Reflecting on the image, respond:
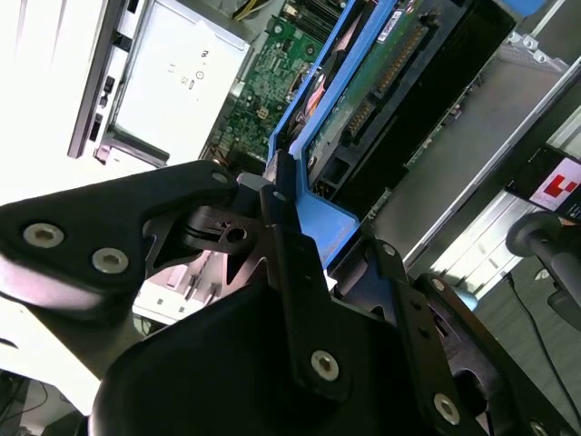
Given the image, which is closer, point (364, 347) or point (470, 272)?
point (364, 347)

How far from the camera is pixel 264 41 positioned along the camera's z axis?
1.352 feet

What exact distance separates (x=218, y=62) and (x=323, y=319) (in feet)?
0.863

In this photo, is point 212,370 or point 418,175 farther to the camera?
point 418,175

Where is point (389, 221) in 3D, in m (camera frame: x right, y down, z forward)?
(0.131, 0.008, 0.471)

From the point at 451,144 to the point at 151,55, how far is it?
333 mm

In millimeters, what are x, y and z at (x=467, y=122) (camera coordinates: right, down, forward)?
(206, -107, 412)

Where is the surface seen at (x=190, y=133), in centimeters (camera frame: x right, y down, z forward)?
(-8.7, -7.2, 31.7)

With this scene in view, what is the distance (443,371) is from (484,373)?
2.7 cm

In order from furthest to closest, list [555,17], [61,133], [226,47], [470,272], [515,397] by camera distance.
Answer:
[470,272] → [555,17] → [61,133] → [226,47] → [515,397]

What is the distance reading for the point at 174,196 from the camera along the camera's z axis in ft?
0.309

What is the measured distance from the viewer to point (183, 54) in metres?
0.284

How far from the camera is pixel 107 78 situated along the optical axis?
0.282 meters

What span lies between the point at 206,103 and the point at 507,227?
49.4 cm

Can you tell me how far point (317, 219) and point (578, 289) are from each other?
52.4cm

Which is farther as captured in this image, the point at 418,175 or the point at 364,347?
the point at 418,175

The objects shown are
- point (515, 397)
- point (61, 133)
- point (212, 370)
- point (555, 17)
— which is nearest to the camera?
point (212, 370)

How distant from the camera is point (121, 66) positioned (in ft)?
0.916

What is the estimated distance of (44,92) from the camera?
0.962ft

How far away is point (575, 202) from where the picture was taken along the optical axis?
0.522m

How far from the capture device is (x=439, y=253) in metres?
0.367

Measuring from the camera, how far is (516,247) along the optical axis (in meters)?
0.566

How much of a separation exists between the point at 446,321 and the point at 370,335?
38 millimetres
